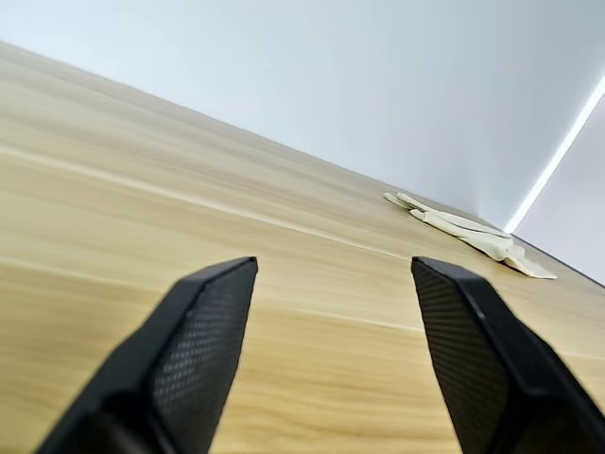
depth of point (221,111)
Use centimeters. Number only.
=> 57.7
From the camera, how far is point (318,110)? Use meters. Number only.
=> 0.605
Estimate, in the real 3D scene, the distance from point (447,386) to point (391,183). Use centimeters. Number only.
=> 69.2
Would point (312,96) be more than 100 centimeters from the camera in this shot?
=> No
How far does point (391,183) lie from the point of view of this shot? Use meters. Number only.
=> 0.717
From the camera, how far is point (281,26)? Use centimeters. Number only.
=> 52.2
